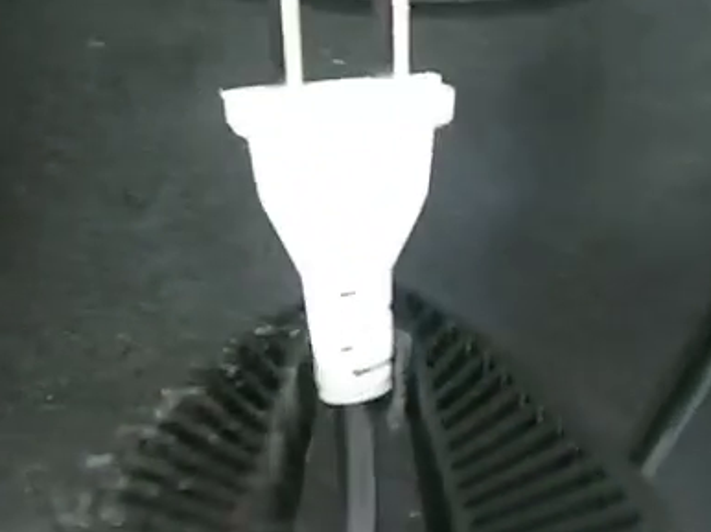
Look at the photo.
the surface at (x=4, y=41) depth (from camera) (mm):
150
range to the surface at (x=17, y=216) (mm):
162
camera-to-surface at (x=48, y=190) distance (mm):
160
measured distance the surface at (x=4, y=41) to the surface at (x=17, y=216) (mm):
32
the surface at (x=277, y=486) camera distance (mm):
96
farther object (the surface at (x=704, y=488) | the surface at (x=186, y=475)):
surface at (x=704, y=488)
viewer distance to the surface at (x=26, y=177) (mm):
159
